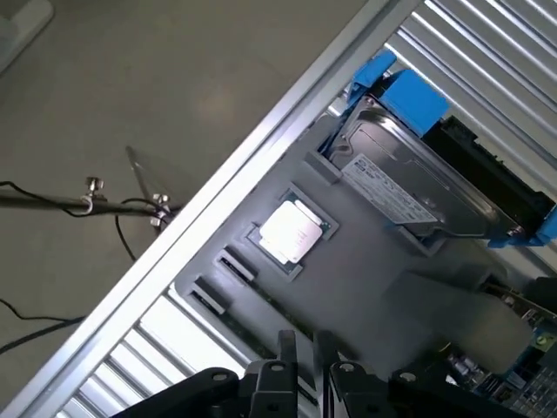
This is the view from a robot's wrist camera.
Q: From the camera's view, is the claim 'the hard drive at (418, 183) is not left of the silver processor at (295, 231)' mistaken?
1. yes 2. no
A: 2
Q: In a depth map coloured red for near and blue for far, would the hard drive at (418, 183) be bluer than the silver processor at (295, 231)?
1. yes 2. no
A: 2
Q: Suppose the hard drive at (418, 183) is dragged straight away from the silver processor at (295, 231). Which way does it move in the camera's view, right or left?
1. left 2. right
A: 2
